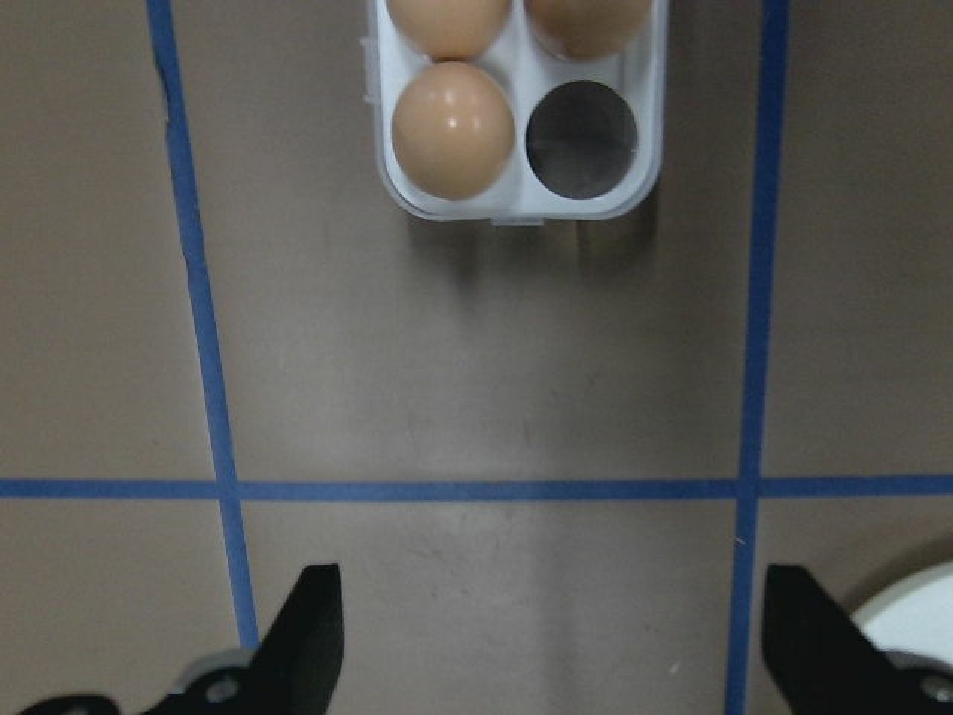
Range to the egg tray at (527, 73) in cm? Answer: 25.7 centimetres
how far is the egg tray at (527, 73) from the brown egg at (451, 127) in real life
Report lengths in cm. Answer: 4.5 centimetres
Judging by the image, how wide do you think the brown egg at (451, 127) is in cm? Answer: 4.4 centimetres
